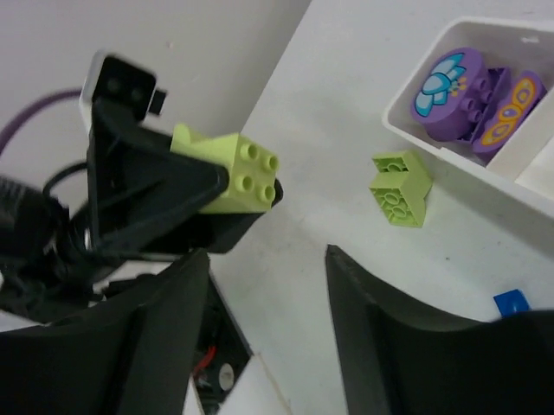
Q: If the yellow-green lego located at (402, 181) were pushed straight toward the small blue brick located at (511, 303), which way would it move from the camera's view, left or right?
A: right
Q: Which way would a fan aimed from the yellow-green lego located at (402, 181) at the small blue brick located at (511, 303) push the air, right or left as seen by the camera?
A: right
